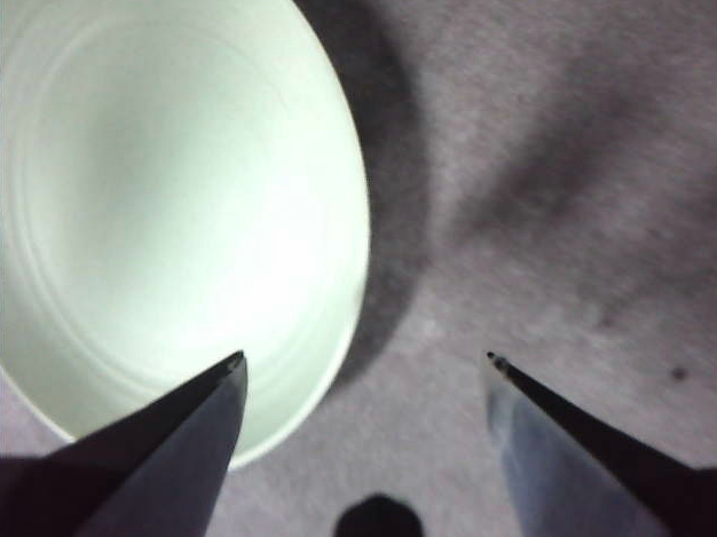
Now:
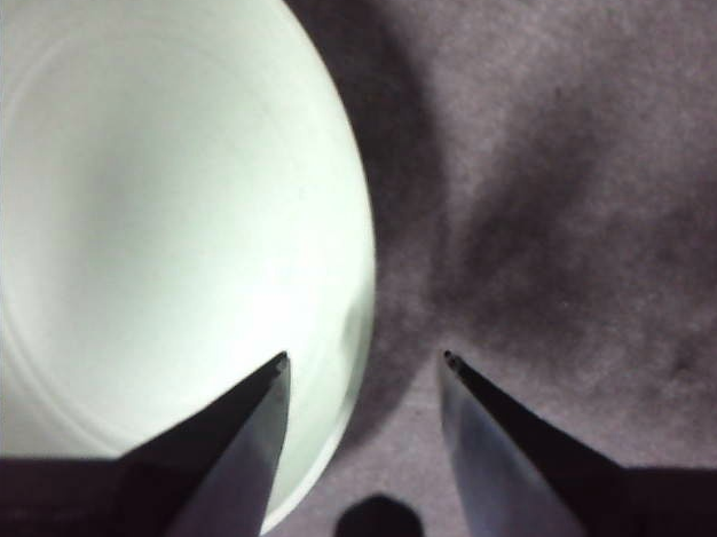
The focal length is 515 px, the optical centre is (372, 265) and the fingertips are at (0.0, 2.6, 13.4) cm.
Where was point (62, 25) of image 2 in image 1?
[98, 8]
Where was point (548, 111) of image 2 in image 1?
[511, 113]
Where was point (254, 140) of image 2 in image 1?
[268, 121]
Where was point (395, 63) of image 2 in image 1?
[390, 63]
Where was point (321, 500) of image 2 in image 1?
[315, 428]
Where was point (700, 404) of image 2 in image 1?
[619, 354]
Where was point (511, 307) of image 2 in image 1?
[477, 272]
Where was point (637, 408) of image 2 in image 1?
[571, 355]
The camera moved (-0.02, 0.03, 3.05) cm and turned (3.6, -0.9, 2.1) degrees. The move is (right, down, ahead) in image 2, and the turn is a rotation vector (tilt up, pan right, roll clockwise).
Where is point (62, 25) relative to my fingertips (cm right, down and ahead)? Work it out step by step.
In image 1: (98, 8)
Lens distortion: small
Corrected for the turn = (98, 8) rotated by (-3.6, 0.9, -2.1) degrees = (107, 59)
Shift in x = 107 − 62 = 45 px
Pixels from centre = 107 − 372 = -265 px
Depth = (focal length × move right − pixels from centre × move ahead) ÷ shift = (515 × (-0.02) − (-265) × 3.05) ÷ 45 = (-10.3 − (-808.25)) ÷ 45 = 797.95 ÷ 45 = 17.7 cm
Right of the camera = (x − centre x) × depth ÷ focal length = (62 − 372) × 17.7 ÷ 515 = -10.7 cm
Down from the camera = (y − centre y) × depth ÷ focal length = (25 − 265) × 17.7 ÷ 515 = -8.2 cm
Offset = (right, down, depth) − fingertips = (-10.7, -8.2, 17.7) − (0.0, 2.6, 13.4) = (-10.7, -10.8, 4.3) cm
Between the fingers? no
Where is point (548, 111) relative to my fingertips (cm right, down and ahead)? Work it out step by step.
In image 1: (511, 113)
Lens distortion: small
Corrected for the turn = (511, 113) rotated by (-3.6, 0.9, -2.1) degrees = (512, 142)
Shift in x = 512 − 548 = -36 px
Pixels from centre = 512 − 372 = 140 px
Depth = (focal length × move right − pixels from centre × move ahead) ÷ shift = (515 × (-0.02) − 140 × 3.05) ÷ (-36) = (-10.3 − 427) ÷ (-36) = -437.3 ÷ (-36) = 12.1 cm
Right of the camera = (x − centre x) × depth ÷ focal length = (548 − 372) × 12.1 ÷ 515 = 4.1 cm
Down from the camera = (y − centre y) × depth ÷ focal length = (111 − 265) × 12.1 ÷ 515 = -3.6 cm
Offset = (right, down, depth) − fingertips = (4.1, -3.6, 12.1) − (0.0, 2.6, 13.4) = (4.1, -6.2, -1.3) cm
Between the fingers? no
